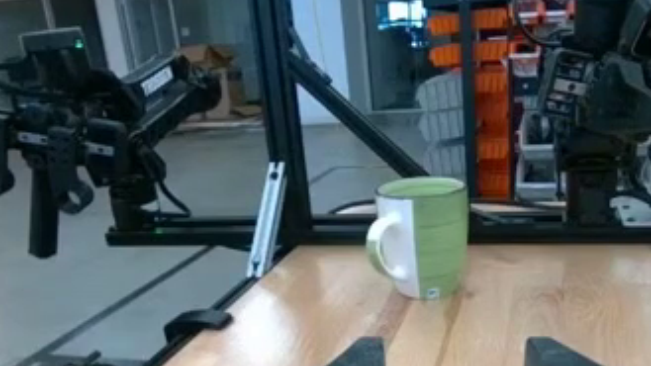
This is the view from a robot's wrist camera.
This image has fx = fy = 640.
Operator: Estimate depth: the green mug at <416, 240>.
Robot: about 57.9 cm
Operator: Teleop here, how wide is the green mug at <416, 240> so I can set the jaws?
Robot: about 9.2 cm
